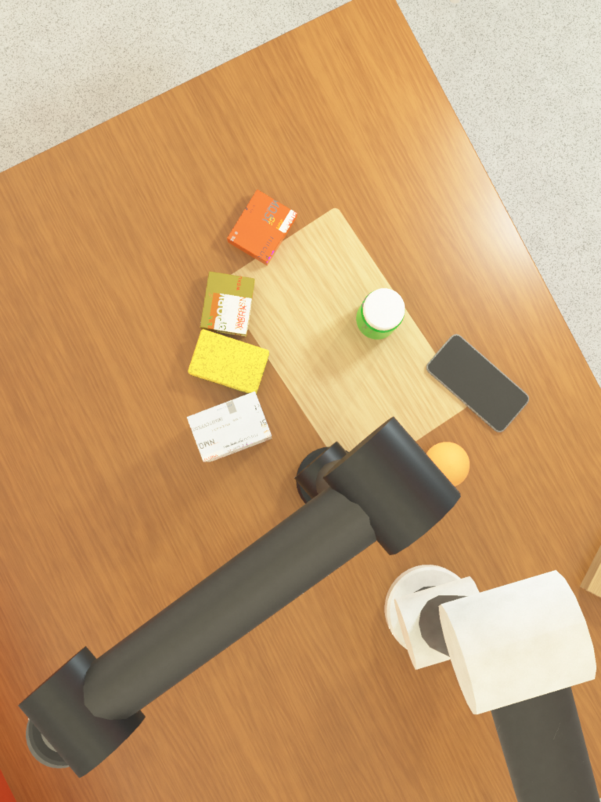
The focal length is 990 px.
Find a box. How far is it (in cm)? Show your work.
Position in the image: (262, 227)
Endpoints: (246, 252), (277, 202)
Apparent span = √((277 - 246)² + (252 - 202)²) = 59 px
Actual span ≈ 8.9 cm
Depth = focal length × actual span / apparent span = 990 × 8.9 / 59 = 149.3 cm
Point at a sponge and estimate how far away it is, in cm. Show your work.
Position in the image: (228, 362)
Endpoints: (194, 351), (262, 373)
Apparent span = √((262 - 194)² + (373 - 351)²) = 71 px
Actual span ≈ 10.5 cm
Depth = focal length × actual span / apparent span = 990 × 10.5 / 71 = 146.4 cm
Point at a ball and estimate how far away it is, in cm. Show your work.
Position in the image: (451, 460)
Endpoints: (438, 443), (466, 476)
Apparent span = √((466 - 438)² + (476 - 443)²) = 43 px
Actual span ≈ 6.1 cm
Depth = focal length × actual span / apparent span = 990 × 6.1 / 43 = 140.4 cm
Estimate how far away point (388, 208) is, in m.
1.505
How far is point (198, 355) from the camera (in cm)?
145.0
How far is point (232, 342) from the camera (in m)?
1.452
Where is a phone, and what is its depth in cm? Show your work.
Position in the image: (477, 383)
Endpoints: (439, 349), (515, 416)
Apparent span = √((515 - 439)² + (416 - 349)²) = 101 px
Actual span ≈ 15.1 cm
Depth = focal length × actual span / apparent span = 990 × 15.1 / 101 = 148.0 cm
